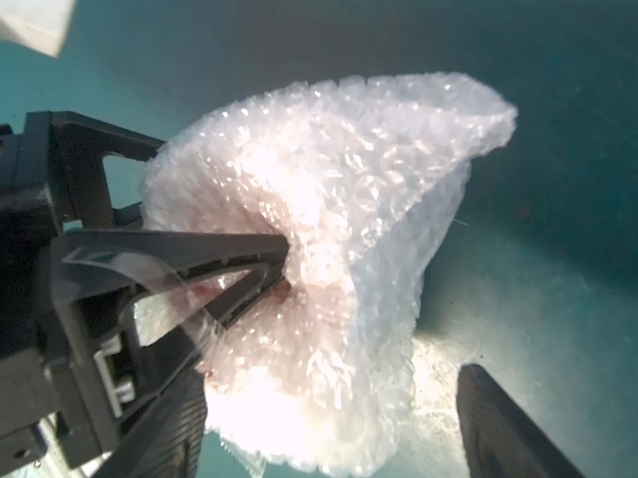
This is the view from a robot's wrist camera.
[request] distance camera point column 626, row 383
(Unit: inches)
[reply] I'd estimate 5.8 in.
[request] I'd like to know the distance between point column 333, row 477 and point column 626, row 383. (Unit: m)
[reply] approx 0.149 m
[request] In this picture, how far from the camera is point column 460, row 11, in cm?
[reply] Its depth is about 16.4 cm.
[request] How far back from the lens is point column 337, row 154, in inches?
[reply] 4.2 in from the camera.
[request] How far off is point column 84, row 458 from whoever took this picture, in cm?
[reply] The camera is 11.6 cm from point column 84, row 458.
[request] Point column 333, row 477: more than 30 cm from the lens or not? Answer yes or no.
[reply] no
